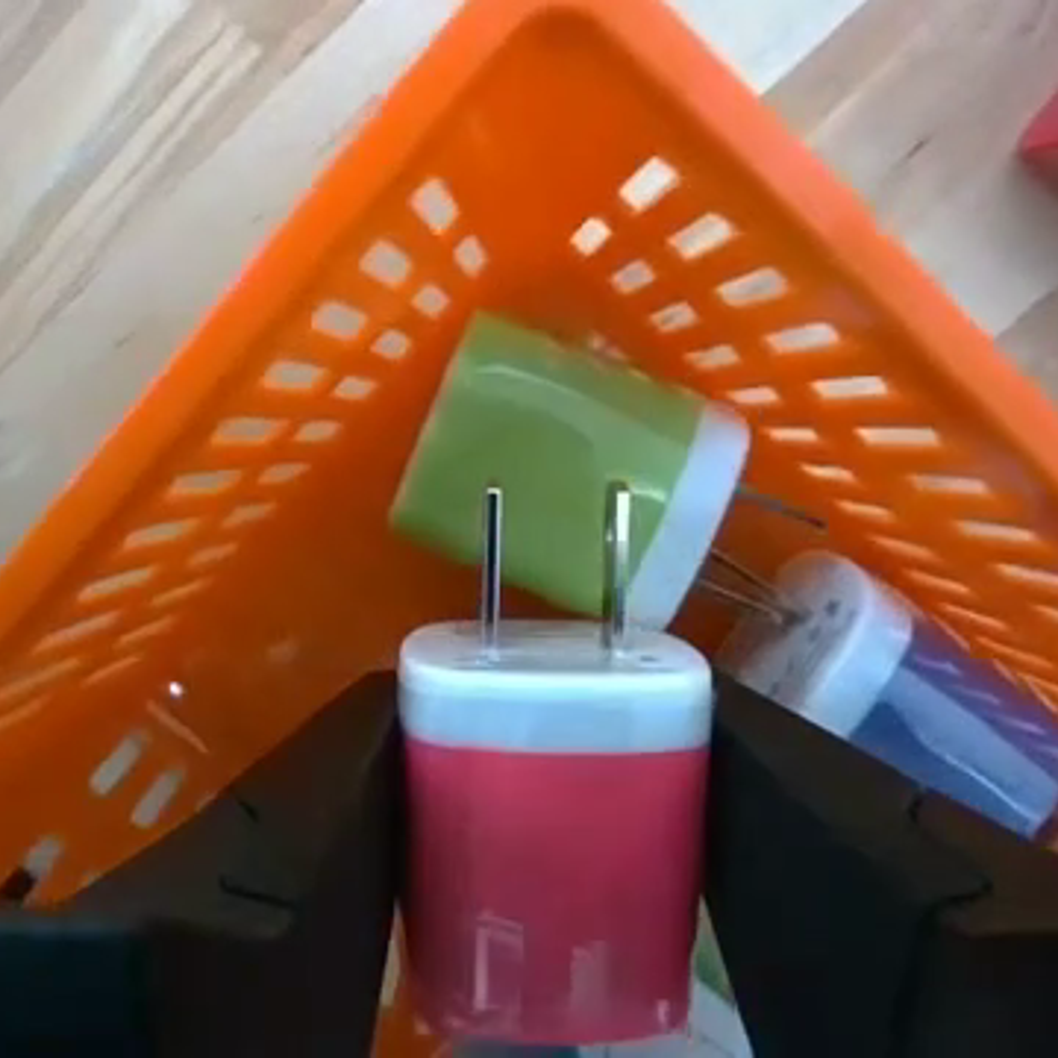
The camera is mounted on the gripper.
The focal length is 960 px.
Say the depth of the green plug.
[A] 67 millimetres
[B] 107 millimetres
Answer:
B
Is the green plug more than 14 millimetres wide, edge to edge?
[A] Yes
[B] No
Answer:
A
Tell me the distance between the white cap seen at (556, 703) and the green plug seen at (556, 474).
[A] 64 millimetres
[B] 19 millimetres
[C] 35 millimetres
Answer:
C
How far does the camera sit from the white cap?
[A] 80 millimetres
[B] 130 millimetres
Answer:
A
